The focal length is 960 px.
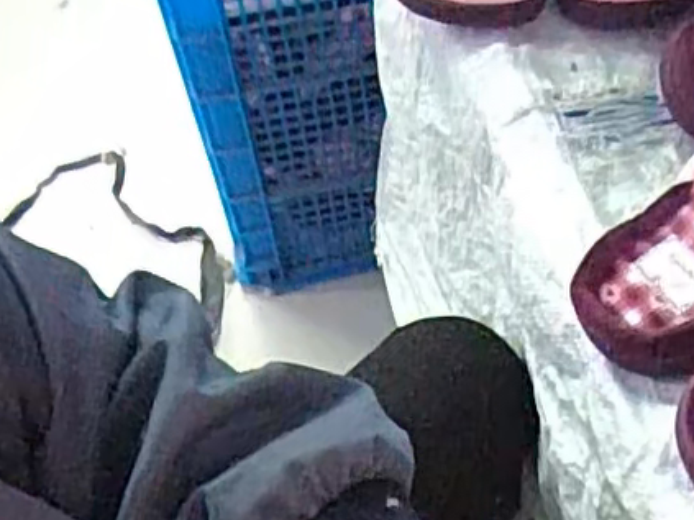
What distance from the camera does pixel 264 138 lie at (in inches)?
39.24

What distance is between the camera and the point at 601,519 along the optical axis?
0.449 metres

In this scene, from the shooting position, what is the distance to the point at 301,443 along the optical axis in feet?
1.023

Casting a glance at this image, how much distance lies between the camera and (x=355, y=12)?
90.9cm

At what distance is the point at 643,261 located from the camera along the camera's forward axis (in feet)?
1.398

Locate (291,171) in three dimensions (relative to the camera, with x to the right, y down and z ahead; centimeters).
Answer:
(-5.9, -9.5, 103.3)

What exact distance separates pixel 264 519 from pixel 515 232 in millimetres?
255

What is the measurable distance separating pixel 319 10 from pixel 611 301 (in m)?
0.562

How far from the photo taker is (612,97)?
21.18 inches

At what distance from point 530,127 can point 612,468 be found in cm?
20.3

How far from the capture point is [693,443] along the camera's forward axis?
1.223 feet

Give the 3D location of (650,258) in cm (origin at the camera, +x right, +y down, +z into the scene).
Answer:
(13.7, -0.1, 42.6)

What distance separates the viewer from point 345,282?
3.806ft

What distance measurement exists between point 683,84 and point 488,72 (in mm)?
112

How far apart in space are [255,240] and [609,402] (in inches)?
28.83

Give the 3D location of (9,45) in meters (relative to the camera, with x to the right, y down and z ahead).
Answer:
(-0.584, -0.372, 1.690)

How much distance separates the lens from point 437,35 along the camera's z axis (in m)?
0.609
